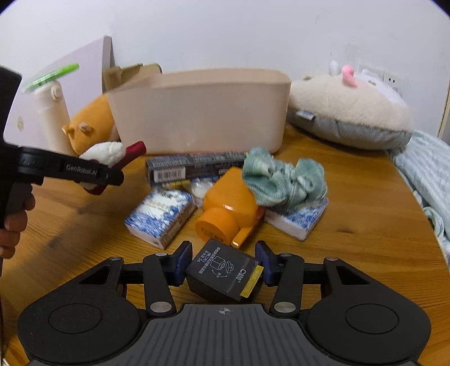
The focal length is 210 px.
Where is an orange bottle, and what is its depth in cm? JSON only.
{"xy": [232, 212], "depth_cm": 17.8}
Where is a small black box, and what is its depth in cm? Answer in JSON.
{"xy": [222, 275], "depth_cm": 10.4}
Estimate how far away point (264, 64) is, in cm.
49.3
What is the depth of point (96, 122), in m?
0.301
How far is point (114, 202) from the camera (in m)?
0.249
